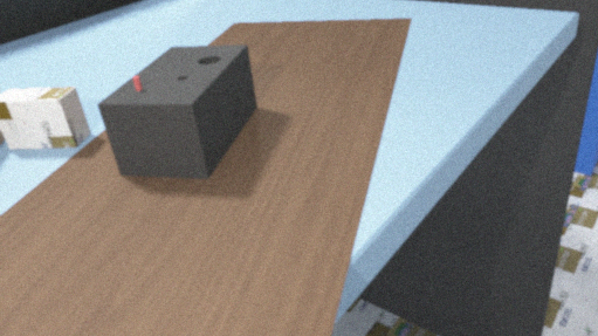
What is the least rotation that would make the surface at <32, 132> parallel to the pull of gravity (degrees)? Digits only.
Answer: 0
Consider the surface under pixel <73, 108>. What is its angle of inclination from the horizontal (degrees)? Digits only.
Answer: 90
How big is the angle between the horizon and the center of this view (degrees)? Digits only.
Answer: 32
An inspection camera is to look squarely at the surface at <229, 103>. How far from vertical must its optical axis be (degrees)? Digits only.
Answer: 90
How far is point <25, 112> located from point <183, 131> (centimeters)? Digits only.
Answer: 15.3
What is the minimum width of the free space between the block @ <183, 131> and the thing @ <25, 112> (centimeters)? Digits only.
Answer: 6.0
